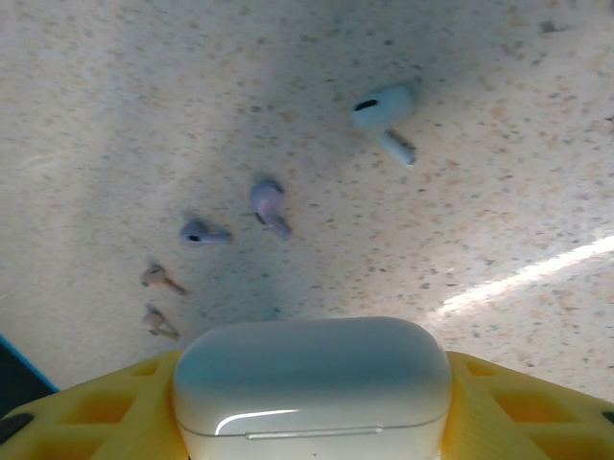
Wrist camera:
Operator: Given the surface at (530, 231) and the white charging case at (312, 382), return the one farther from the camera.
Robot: the surface at (530, 231)
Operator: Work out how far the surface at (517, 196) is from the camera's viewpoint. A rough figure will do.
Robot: 0.14 metres
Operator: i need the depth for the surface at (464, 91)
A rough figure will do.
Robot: 0.13 metres
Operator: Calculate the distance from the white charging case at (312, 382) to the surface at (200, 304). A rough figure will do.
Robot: 0.22 metres
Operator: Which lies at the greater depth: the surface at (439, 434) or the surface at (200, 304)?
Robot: the surface at (200, 304)
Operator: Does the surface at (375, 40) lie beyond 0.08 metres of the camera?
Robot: yes
